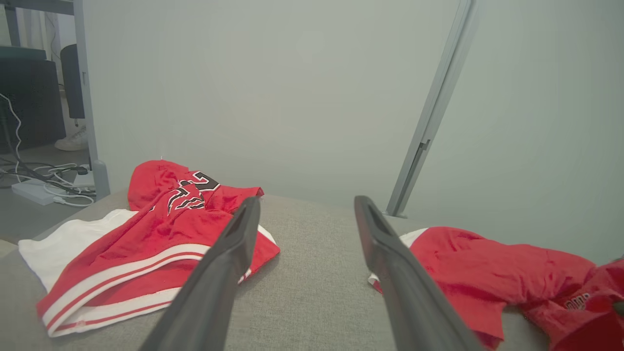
Give me the range from the camera to the garment seen at (487,267). I need it in cm. Use a full sentence.
The distance between the camera and the garment seen at (487,267) comes out to 29.2 cm.
What distance is point (395,195) from the camera at? I need it in cm. Use a full sentence.
The camera sees point (395,195) at a depth of 79.7 cm.
At what distance from the camera does point (486,25) appear? I need it in cm. Use a full sentence.
Point (486,25) appears at a camera distance of 61.3 cm.
What's the distance to point (66,291) from the camera position? I need it in cm. Use a full sentence.
The range from the camera to point (66,291) is 18.6 cm.
Of point (532,105) and point (468,263), which sits deeper in the scene? Use a full sentence.
Of point (532,105) and point (468,263), the one farther from the camera is point (532,105).
Estimate depth: point (100,127). I need it in cm. Use a full sentence.
The distance between the camera and point (100,127) comes out to 70.8 cm.
depth of point (395,14)
I need it in cm. Use a full sentence.
Point (395,14) lies at roughly 60.6 cm from the camera.
How far would I have to move to get from the garment seen at (487,267) to point (468,263) in a straight line? I need it in cm. Use a full sentence.
Point (468,263) lies at a distance from the garment seen at (487,267) of about 2.1 cm.
